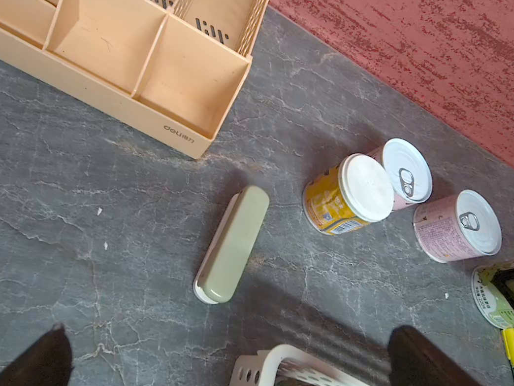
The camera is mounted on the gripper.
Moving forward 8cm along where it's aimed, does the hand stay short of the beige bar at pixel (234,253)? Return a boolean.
true
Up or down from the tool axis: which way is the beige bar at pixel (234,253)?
down
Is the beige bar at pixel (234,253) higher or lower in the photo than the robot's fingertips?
higher
